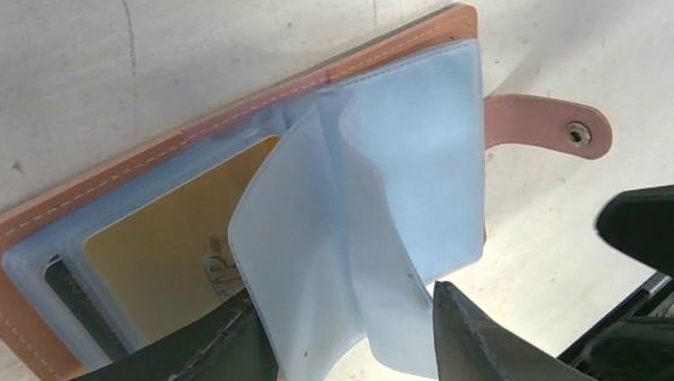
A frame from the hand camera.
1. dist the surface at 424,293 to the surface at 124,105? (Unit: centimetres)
9.4 cm
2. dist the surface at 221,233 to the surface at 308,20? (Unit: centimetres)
6.1 cm
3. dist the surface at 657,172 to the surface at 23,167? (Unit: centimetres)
35.1 cm
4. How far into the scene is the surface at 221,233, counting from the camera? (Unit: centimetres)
14.0 cm
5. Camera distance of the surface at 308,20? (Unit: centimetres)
14.4 cm
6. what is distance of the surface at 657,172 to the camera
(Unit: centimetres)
33.3 cm
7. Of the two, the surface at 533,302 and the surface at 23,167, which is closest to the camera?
the surface at 23,167
